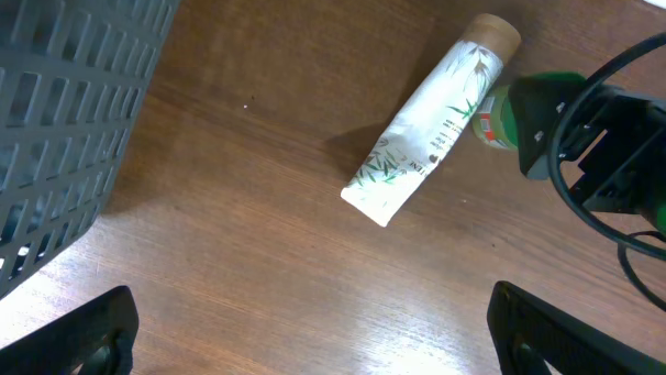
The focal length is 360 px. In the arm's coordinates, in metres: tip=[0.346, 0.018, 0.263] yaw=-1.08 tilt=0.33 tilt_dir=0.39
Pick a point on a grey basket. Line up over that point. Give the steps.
Grey basket: at (64, 35)
Going straight down, the gripper lands at: (304, 177)
Gap right in the image ≈ -0.122 m
Gap up in the image ≈ 0.092 m
Image right, in the arm's axes = (cos(yaw), sin(yaw)) = (cos(-1.08), sin(-1.08)) = (0.471, -0.882)
Image up, in the arm's axes = (-sin(yaw), cos(yaw)) = (0.882, 0.471)
Move = gap right × image right + gap up × image up = -0.122 × (0.471, -0.882) + 0.092 × (0.882, 0.471) = (0.024, 0.151) m
New position = tip + move = (0.346, 0.018) + (0.024, 0.151) = (0.370, 0.169) m
Distance to move = √(0.024² + 0.151²) = 0.153 m
Already lined up (within 0.02 m)? 0.153 ≥ 0.02, so no
